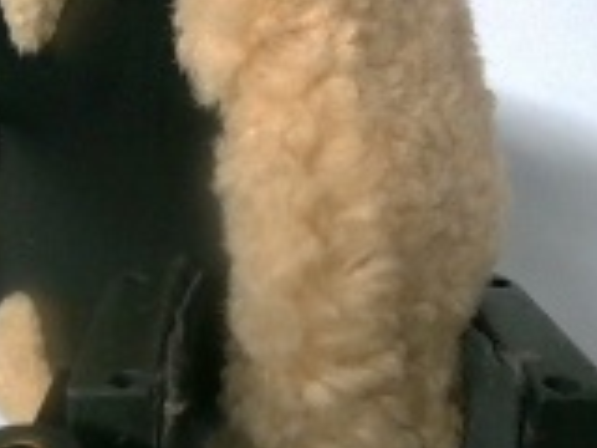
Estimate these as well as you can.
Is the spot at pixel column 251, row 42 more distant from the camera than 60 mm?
yes

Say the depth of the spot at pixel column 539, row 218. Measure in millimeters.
218 mm

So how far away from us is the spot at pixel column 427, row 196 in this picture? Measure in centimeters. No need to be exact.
8 cm

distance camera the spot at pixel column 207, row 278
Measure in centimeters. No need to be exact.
10 cm

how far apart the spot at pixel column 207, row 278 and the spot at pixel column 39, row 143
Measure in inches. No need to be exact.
3 in

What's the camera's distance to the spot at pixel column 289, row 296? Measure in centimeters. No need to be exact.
8 cm

